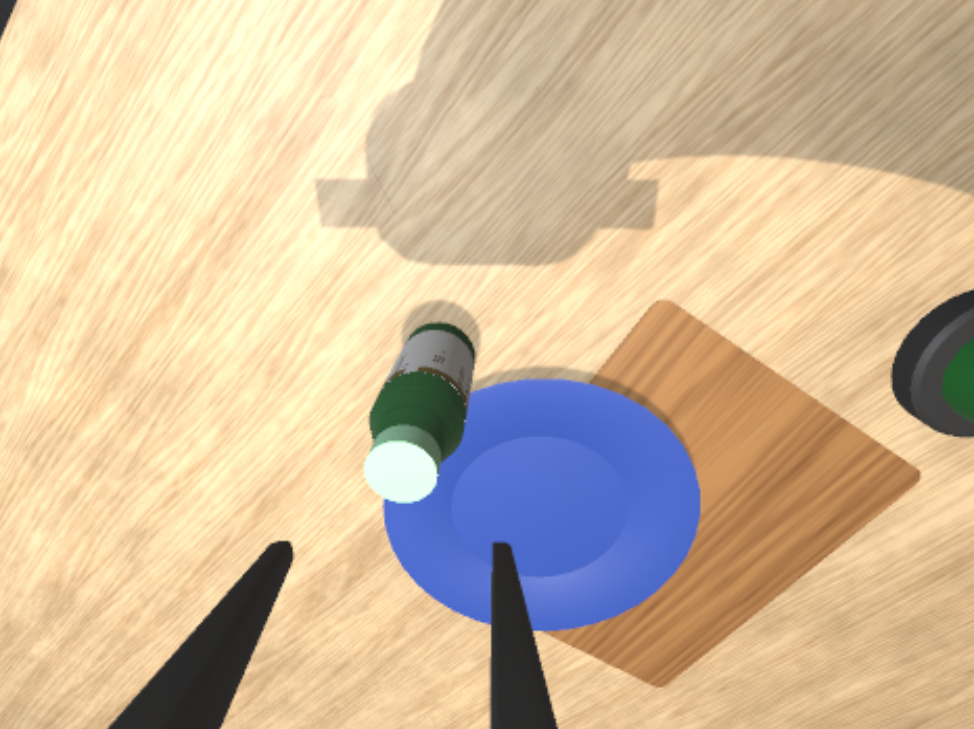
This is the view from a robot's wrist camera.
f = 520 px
Query: Test item: indicate whether the plate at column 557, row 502 is located left or right of the gripper.
Result: right
Query: how far forward must the claw go to be level with the bottle
Result: about 0.096 m
Query: How far ahead of the fingertips, along the approach axis, is the plate?
Result: about 0.194 m
Query: Is it the point at column 448, row 692 or the point at column 780, row 349 that's closer to the gripper fingers?
Result: the point at column 780, row 349
Query: To grab the point at column 715, row 437, do I steer left or right?
Result: right
Query: By how much should the gripper move forward to bring its tips level with the point at column 715, row 437?
Result: about 0.195 m
